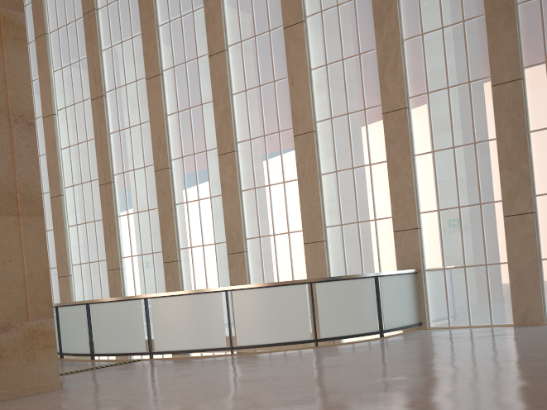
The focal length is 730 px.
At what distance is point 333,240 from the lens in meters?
23.3

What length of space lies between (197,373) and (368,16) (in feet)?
41.8

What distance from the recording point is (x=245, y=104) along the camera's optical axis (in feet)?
84.1

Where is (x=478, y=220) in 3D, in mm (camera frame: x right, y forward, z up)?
(5646, 20401, -439)

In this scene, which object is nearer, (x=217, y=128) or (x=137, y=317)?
(x=137, y=317)

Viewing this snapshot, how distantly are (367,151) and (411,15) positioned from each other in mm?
4024

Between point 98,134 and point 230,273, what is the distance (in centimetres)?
889

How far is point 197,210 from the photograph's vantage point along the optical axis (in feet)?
88.3

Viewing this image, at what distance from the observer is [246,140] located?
83.8ft

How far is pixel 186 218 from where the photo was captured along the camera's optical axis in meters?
27.2

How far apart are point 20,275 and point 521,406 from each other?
32.0ft

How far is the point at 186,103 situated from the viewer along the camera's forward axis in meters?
27.4

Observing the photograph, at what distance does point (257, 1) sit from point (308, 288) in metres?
9.76

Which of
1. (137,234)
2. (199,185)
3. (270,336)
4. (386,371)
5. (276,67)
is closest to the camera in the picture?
(386,371)

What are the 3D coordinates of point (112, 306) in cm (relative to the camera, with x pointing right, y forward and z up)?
(-448, 2016, -282)

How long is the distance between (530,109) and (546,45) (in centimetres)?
163

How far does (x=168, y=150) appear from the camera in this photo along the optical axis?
1093 inches

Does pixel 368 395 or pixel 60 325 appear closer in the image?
pixel 368 395

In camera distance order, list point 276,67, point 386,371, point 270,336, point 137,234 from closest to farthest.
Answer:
1. point 386,371
2. point 270,336
3. point 276,67
4. point 137,234

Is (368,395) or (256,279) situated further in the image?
(256,279)

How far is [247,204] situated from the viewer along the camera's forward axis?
25.5m

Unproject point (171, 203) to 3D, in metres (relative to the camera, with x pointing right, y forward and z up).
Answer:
(-3.81, 27.52, 0.04)

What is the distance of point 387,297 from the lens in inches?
780
